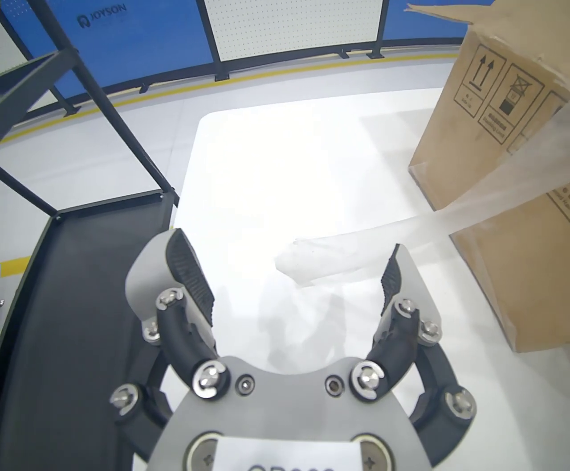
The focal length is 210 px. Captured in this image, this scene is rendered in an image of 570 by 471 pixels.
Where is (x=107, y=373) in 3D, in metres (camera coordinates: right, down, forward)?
(-0.327, 0.247, 0.360)

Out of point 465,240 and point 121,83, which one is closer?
point 465,240

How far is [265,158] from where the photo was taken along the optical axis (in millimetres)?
327

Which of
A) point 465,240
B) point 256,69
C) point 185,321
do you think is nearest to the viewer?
point 185,321

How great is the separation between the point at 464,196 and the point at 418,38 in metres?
2.704

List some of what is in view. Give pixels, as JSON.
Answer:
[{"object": "clear plastic sheet", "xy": [356, 259]}]

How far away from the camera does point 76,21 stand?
1320 mm

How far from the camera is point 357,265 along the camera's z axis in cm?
22.6

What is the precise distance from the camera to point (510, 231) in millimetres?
162

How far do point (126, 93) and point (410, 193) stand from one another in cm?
260.9

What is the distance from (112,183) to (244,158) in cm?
133.5

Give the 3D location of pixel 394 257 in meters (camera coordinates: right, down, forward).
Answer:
(0.058, 0.012, 0.115)

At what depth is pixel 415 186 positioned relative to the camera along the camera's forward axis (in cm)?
27.7

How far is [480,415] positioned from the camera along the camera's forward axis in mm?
149

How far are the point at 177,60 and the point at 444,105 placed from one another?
90.86 inches

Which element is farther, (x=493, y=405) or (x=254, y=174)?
(x=254, y=174)

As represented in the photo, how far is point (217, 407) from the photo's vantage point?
0.173ft

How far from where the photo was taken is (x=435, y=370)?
69 mm
